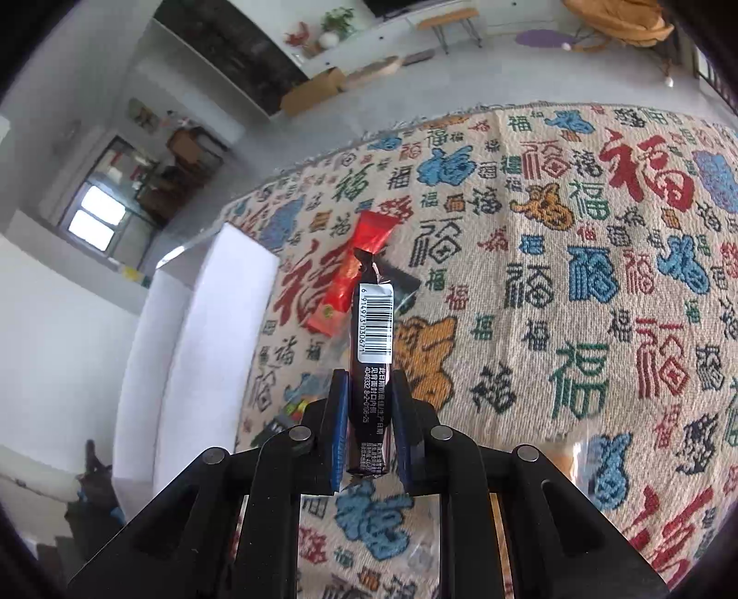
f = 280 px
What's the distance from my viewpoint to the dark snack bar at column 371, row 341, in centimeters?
Around 11.4 cm

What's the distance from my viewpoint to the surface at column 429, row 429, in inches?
Around 3.2 in

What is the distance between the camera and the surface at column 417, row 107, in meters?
Around 1.361 m

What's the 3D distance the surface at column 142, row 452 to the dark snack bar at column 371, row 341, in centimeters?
Around 59.9 cm

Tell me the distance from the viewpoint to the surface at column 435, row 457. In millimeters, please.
Around 71 mm

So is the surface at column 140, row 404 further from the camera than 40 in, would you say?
No

